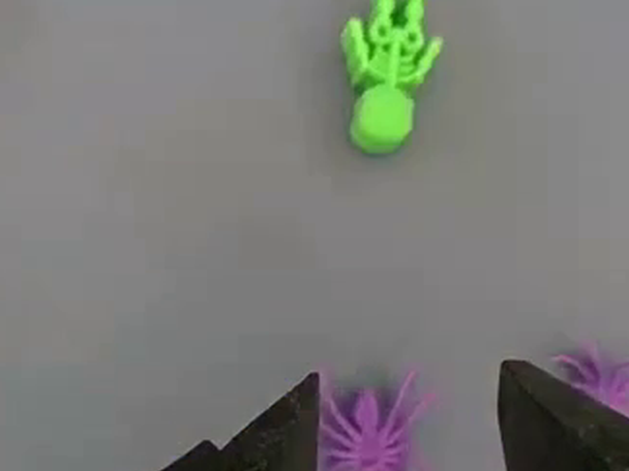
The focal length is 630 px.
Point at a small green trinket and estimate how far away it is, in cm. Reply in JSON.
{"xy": [389, 53], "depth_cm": 12.6}
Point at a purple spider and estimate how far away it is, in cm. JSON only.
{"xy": [608, 380], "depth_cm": 14.4}
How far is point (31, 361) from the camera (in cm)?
12.0
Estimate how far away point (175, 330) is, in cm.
12.6
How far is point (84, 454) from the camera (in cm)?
12.2
